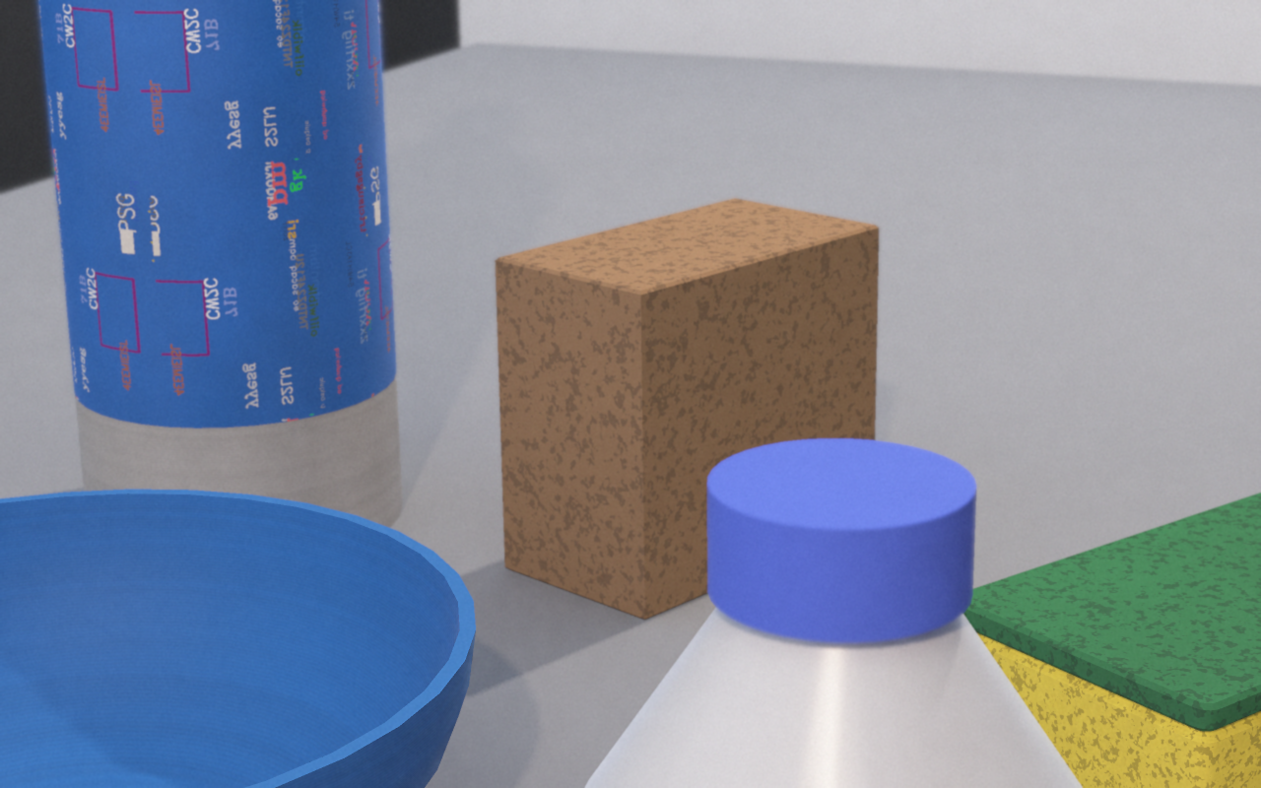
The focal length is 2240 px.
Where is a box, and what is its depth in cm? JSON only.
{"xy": [670, 383], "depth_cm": 54.6}
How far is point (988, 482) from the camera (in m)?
0.651
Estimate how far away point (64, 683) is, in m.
0.484
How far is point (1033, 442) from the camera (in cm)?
68.4
